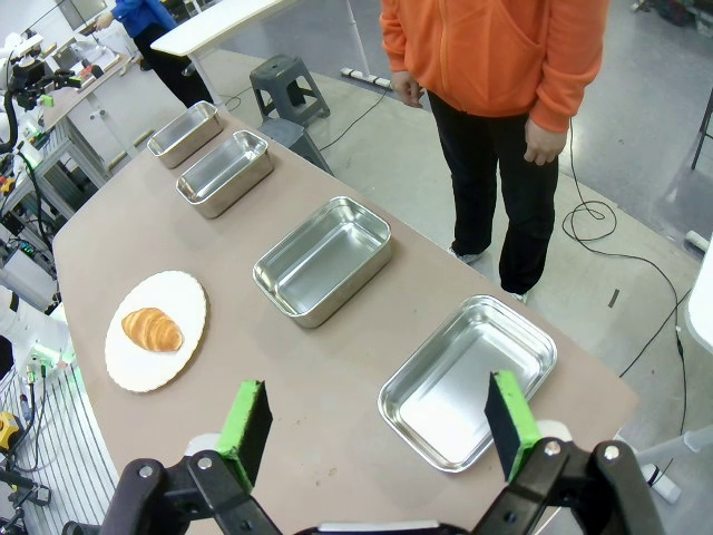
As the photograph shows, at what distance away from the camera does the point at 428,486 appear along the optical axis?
40.0 centimetres

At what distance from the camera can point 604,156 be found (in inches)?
63.56

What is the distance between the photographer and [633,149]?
1589mm

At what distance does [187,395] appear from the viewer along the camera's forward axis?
0.537m

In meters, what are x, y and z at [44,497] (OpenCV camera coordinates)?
(-0.712, 0.504, 0.609)

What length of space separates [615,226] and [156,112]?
346.3 cm

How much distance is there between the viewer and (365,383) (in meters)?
0.485

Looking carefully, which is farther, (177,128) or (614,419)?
(177,128)

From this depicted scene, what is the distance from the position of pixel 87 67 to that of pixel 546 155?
2520 mm

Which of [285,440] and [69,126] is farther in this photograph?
[69,126]

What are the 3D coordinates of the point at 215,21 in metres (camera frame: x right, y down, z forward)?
(-0.628, -1.131, 1.459)

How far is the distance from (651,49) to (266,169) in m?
2.951

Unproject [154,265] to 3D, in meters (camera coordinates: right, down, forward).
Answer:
(-0.388, -0.020, 0.704)

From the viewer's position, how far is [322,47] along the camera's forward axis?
9.441ft

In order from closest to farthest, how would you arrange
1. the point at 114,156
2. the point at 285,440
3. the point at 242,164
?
1. the point at 285,440
2. the point at 242,164
3. the point at 114,156

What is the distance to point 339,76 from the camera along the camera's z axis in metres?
2.581

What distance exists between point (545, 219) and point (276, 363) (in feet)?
2.806

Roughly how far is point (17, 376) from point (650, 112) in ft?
9.896

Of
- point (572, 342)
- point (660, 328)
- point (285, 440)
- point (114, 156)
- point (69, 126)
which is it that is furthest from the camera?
point (114, 156)

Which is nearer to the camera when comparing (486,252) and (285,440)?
(285,440)

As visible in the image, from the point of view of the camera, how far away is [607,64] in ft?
6.476

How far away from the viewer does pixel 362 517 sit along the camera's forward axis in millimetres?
398

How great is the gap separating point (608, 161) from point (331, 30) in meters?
2.579
